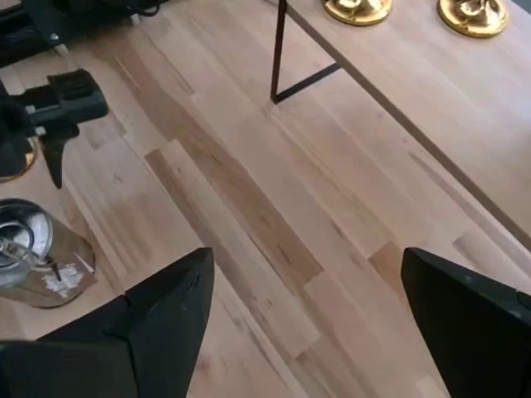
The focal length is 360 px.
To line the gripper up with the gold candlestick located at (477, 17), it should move 17.1 centimetres right and 10.0 centimetres up.
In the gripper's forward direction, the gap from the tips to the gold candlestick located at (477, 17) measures 27.7 centimetres.
